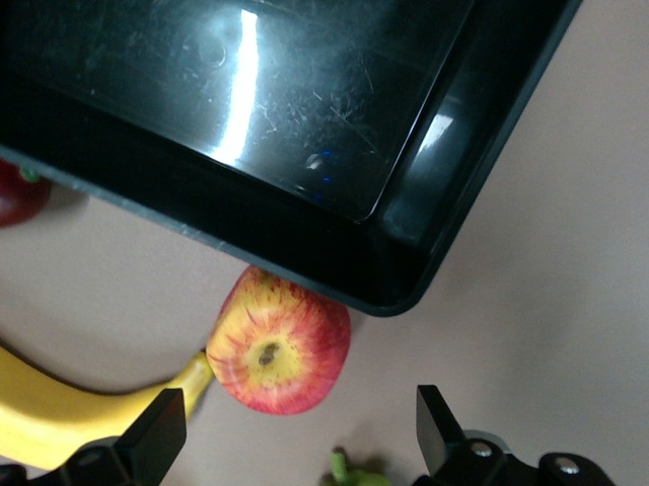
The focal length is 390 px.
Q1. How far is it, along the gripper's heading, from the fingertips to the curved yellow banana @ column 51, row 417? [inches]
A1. 2.2 in

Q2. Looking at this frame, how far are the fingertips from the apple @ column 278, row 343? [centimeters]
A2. 2.5 cm

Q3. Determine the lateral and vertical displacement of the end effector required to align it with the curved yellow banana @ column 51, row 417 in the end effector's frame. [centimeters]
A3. 14.8 cm left, 4.1 cm down

